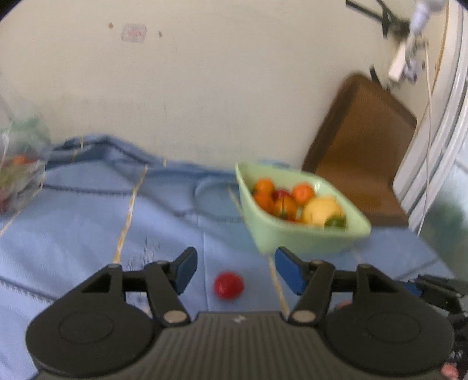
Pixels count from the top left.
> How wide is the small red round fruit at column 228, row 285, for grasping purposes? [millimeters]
26 mm
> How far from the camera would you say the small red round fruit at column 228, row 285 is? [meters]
0.169 m
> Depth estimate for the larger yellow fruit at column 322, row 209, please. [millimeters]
259 mm
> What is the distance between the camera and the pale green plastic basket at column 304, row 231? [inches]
8.2 in
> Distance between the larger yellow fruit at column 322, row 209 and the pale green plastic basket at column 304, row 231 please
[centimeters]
6.7 cm
